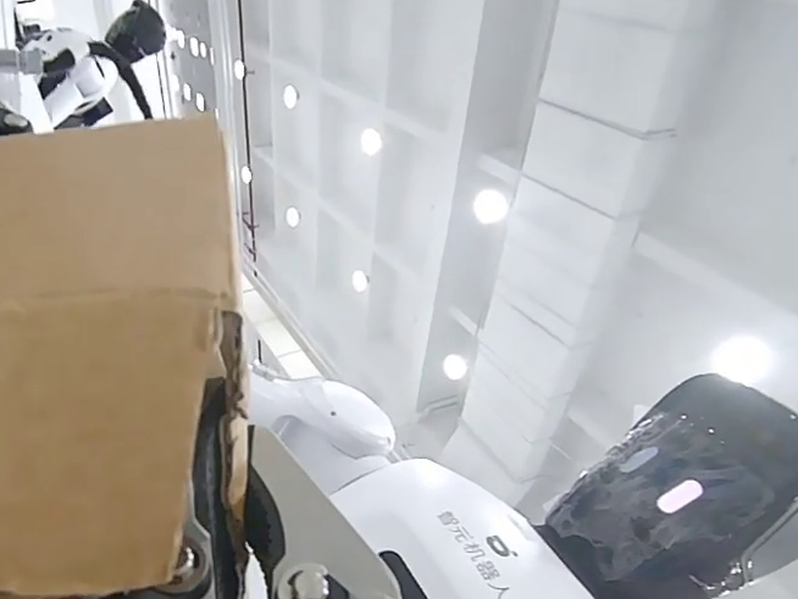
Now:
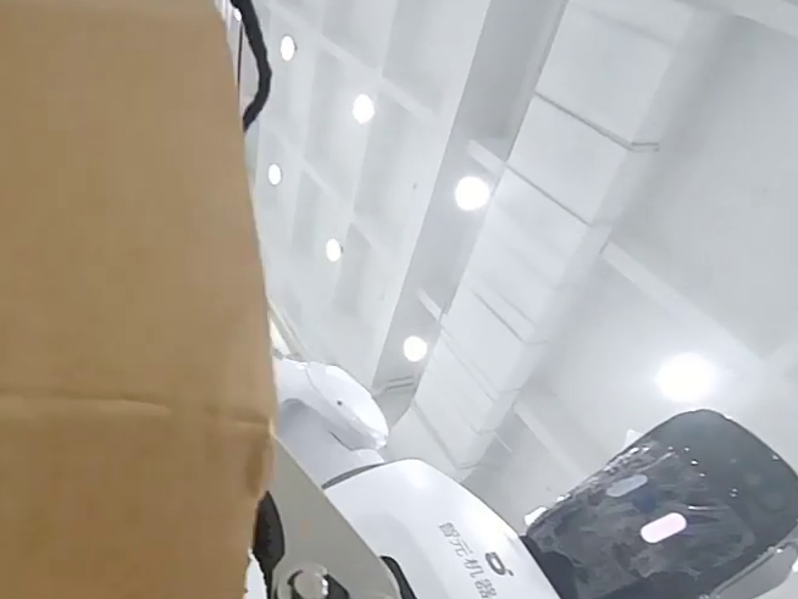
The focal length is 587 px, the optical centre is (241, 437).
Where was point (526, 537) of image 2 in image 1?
[544, 524]
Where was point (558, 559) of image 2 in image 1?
[578, 542]
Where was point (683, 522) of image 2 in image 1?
[699, 488]
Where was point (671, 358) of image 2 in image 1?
[724, 342]
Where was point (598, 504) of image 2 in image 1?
[611, 481]
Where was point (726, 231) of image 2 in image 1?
[759, 205]
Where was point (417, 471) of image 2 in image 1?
[425, 470]
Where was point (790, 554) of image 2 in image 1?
out of view
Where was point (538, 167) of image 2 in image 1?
[554, 171]
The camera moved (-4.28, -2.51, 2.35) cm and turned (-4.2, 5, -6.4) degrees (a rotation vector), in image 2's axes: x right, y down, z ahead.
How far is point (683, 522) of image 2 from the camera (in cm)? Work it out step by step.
Match in image 1: (699, 488)
Lens distortion: too large to triangulate
Estimated depth ≈ 49.0 cm
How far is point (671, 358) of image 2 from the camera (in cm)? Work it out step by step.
Match in image 1: (724, 342)
Lens distortion: too large to triangulate
Estimated depth ≈ 364.0 cm
